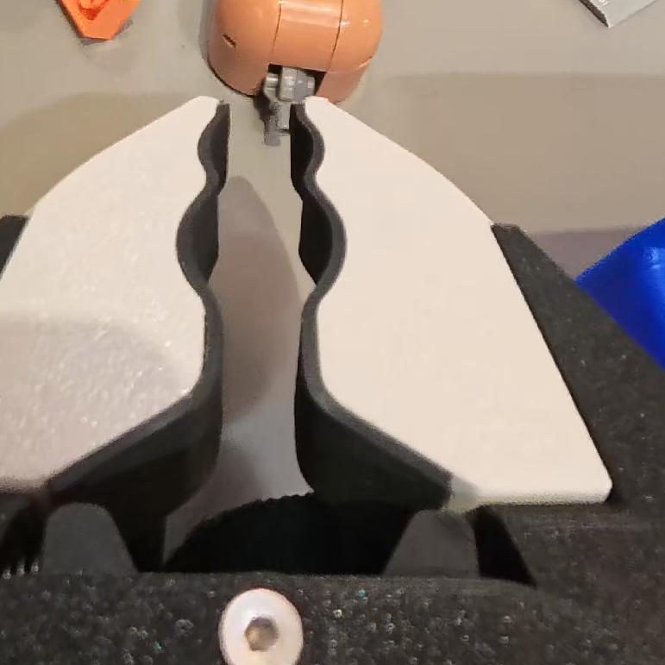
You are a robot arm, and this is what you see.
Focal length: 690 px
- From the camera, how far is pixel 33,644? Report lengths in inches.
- I'd estimate 2 inches.
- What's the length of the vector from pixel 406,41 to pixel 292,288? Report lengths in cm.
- That's roughly 9 centimetres.
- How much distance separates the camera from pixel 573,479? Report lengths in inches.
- The camera is 3 inches from pixel 573,479.
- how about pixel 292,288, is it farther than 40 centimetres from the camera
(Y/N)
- N
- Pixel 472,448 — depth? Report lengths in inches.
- Around 3 inches.
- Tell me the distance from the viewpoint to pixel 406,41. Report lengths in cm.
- Close to 21 centimetres.
